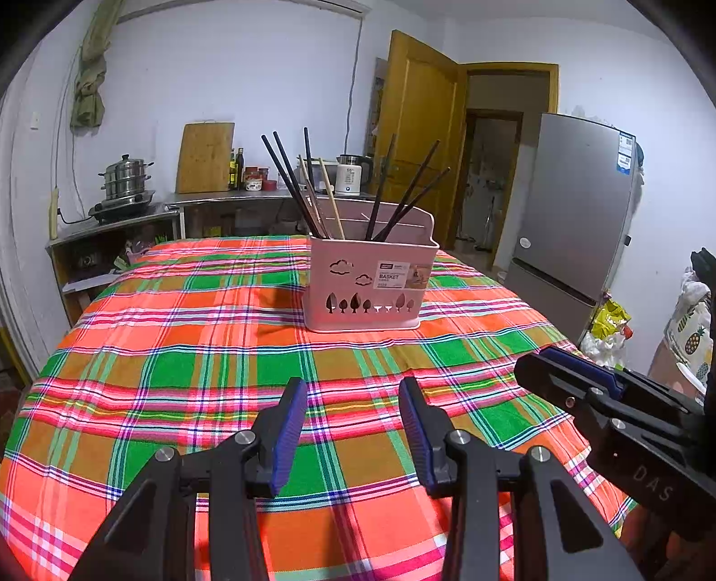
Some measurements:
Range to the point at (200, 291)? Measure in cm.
35.2 cm.
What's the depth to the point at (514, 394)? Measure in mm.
249 mm.
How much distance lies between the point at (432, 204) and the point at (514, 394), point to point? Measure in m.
2.020 m.
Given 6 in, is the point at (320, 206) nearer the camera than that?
Nope.
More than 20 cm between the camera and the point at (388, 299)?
Yep.
